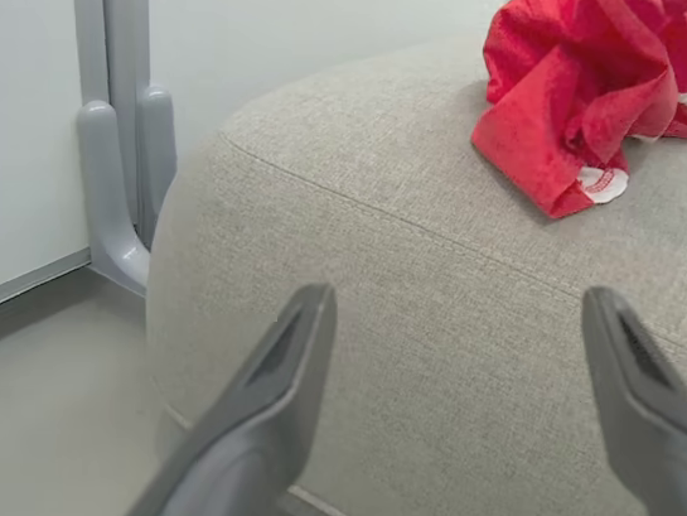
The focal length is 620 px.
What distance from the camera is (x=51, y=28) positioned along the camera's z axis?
1.867 feet

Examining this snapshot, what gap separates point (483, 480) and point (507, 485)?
0.046 feet

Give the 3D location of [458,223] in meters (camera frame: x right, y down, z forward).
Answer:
(0.064, -0.019, 0.336)

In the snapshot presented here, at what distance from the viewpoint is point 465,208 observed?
34.1 cm

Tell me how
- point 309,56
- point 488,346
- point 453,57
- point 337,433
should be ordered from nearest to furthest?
point 488,346 < point 337,433 < point 453,57 < point 309,56

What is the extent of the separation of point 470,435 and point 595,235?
12.9 centimetres

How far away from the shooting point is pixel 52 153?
2.046 ft

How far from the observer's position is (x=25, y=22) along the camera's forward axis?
0.55m

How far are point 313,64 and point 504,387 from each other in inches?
27.15

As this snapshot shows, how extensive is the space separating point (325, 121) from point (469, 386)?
0.19 meters

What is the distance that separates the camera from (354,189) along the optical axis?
14.22 inches

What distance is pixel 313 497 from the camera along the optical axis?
426mm

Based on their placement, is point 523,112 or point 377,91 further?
point 377,91

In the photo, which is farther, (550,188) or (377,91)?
(377,91)

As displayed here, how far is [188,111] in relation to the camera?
2.440ft

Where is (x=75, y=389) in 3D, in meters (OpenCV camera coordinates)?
(-0.257, 0.127, 0.637)

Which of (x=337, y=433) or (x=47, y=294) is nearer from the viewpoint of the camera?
(x=337, y=433)

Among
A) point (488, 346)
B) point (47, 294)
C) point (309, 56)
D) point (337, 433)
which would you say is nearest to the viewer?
point (488, 346)

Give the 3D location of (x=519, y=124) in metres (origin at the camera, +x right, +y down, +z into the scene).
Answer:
(0.099, -0.076, 0.336)

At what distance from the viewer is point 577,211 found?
1.080 ft

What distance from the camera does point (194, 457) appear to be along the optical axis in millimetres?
75

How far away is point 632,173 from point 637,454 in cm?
33.0

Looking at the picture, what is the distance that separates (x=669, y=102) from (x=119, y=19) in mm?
512
